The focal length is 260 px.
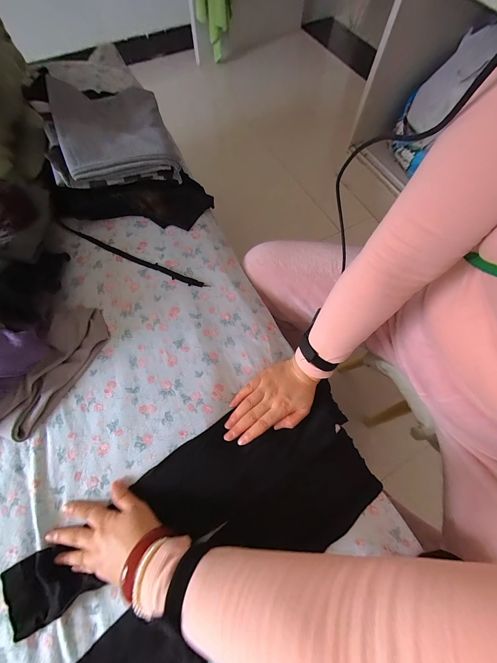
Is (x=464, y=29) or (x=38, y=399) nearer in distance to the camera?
(x=38, y=399)

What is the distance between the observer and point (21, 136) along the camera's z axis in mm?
503

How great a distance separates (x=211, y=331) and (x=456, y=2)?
1.28 meters

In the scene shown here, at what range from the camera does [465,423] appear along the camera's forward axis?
1.192ft

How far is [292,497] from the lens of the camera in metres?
0.36

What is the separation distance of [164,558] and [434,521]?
0.71m

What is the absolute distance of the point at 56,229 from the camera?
0.51 meters

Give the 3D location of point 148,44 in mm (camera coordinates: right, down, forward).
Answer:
(-577, -1660, 1503)

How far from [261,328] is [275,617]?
35.0cm

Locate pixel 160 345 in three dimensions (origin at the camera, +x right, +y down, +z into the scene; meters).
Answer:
(-0.146, 0.022, 0.430)

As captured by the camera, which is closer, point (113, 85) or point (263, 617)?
point (263, 617)

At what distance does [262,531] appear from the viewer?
13.38 inches

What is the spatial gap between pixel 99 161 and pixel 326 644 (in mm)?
637

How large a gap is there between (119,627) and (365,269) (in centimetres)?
50.9

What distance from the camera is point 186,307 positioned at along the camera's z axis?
45.4 centimetres

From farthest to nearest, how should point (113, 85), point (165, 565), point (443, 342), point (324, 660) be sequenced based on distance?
point (113, 85)
point (443, 342)
point (165, 565)
point (324, 660)

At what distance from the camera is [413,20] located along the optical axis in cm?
76.6

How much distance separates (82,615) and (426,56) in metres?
1.64

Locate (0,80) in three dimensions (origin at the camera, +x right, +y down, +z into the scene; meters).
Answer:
(-0.449, -0.454, 0.472)

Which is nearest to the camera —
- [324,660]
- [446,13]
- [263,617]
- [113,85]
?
[324,660]

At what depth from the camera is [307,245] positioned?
0.50 m

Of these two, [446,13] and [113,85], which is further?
[446,13]

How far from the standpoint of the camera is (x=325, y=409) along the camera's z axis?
45.3 cm
